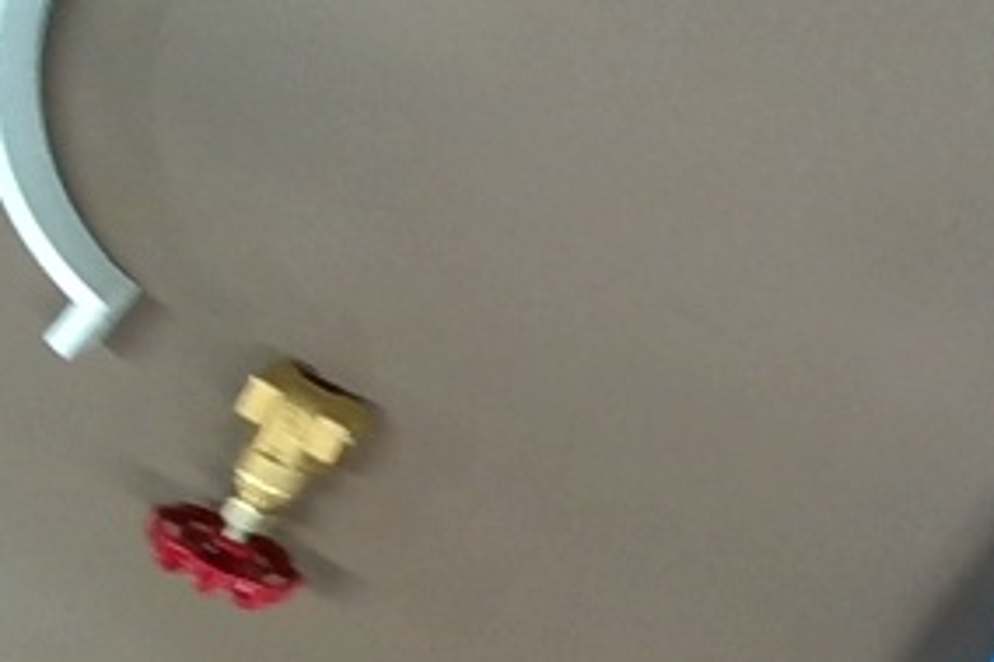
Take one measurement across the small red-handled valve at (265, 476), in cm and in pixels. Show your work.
Physical size ≈ 7.6 cm
Endpoints: (202, 590), (320, 380)
Size in pixels = sqrt((320 - 202)^2 + (590 - 380)^2) = 241 px
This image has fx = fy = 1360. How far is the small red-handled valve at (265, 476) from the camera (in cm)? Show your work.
Depth = focal length * physical size / size in pixels = 1360 * 7.6 / 241 = 42.9 cm
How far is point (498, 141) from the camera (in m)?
0.41
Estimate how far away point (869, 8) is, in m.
0.39
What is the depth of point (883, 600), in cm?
45.0
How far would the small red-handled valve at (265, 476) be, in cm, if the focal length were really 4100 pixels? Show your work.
Depth = focal length * physical size / size in pixels = 4100 * 7.6 / 241 = 129.3 cm
